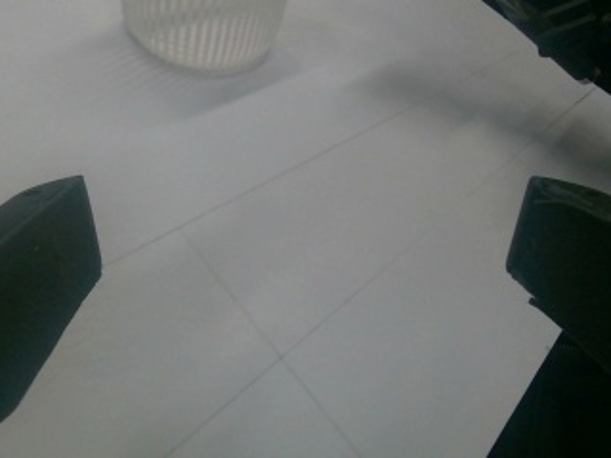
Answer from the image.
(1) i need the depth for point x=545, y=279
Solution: 8.2 centimeters
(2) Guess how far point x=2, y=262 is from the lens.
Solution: 5.7 centimeters
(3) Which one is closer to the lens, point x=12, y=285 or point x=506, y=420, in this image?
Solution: point x=12, y=285
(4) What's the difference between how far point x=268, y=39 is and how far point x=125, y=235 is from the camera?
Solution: 10.6 centimeters
